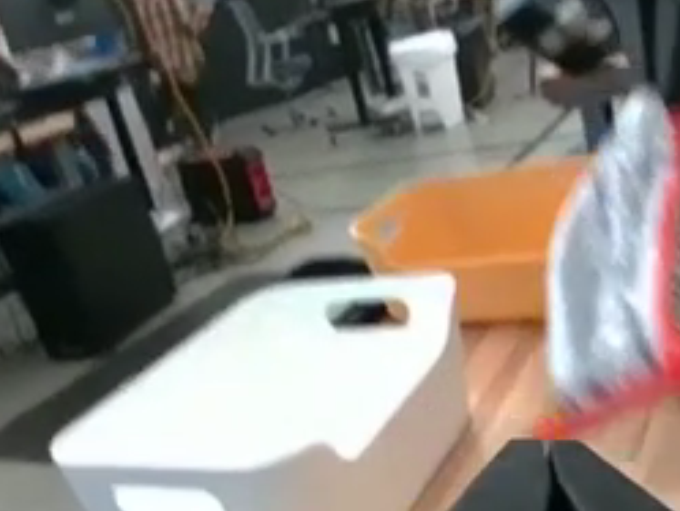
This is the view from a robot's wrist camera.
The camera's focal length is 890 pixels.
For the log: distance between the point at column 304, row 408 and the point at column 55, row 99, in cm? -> 392.0cm
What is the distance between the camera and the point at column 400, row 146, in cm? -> 556.1cm or so.
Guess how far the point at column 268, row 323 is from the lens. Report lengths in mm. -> About 541mm.
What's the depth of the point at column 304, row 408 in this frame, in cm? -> Roughly 53.5cm.
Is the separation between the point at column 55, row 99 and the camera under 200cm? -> no
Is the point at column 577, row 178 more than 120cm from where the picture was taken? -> no
